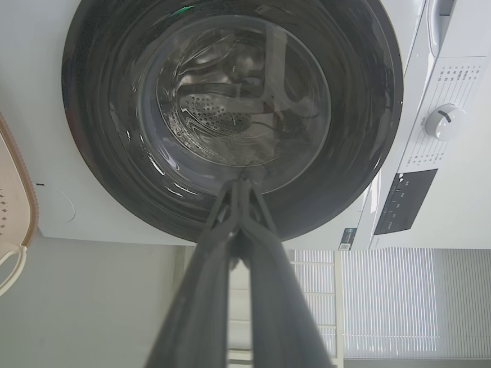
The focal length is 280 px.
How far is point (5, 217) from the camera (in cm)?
45.3
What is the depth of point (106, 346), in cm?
97.0
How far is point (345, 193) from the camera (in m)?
0.47
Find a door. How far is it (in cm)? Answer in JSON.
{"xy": [109, 146], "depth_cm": 44.7}
